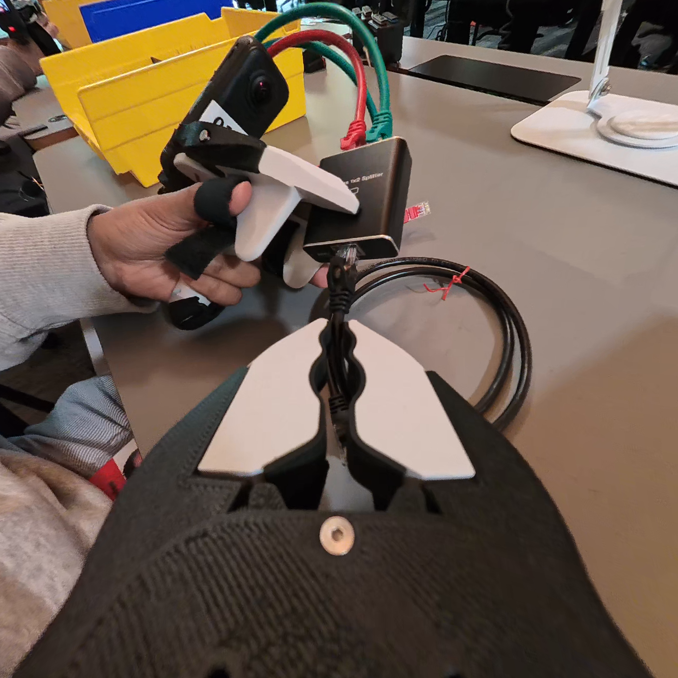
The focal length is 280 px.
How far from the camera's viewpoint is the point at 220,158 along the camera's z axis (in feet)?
0.525

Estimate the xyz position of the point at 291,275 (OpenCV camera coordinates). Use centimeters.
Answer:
(-3.4, -4.5, 20.2)

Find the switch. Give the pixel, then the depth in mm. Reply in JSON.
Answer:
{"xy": [370, 198], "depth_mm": 144}

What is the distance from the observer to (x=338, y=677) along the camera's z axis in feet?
0.121

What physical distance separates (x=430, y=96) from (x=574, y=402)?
1.598 ft

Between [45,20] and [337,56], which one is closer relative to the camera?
[337,56]

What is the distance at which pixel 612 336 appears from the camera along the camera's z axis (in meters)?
0.189

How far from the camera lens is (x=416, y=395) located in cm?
8.7

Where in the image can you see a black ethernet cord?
(340, 293)

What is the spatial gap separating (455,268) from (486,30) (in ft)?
9.829

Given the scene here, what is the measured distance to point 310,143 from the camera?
0.391 meters

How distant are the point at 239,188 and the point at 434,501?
0.166 metres

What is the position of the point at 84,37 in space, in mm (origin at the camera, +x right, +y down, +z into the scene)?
(-729, -863, 814)

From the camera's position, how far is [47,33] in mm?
638

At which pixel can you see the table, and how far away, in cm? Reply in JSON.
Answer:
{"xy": [550, 227], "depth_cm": 25.3}

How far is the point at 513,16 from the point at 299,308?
1920mm

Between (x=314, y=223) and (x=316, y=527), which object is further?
(x=314, y=223)

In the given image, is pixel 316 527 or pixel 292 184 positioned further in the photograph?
pixel 292 184

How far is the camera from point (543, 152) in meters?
0.321

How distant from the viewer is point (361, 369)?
9.7cm
